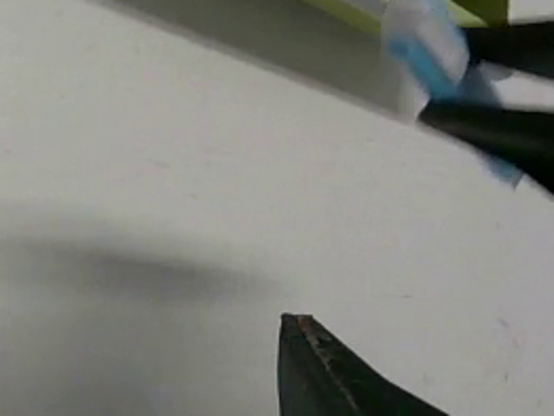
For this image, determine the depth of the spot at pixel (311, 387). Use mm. 113 millimetres
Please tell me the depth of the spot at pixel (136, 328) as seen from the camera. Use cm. 35.5 centimetres
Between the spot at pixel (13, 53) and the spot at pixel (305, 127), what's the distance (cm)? 17.8 centimetres
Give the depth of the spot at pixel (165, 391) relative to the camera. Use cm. 36.4 centimetres
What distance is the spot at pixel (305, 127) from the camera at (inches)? 17.9 inches
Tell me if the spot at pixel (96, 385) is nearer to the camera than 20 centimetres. No
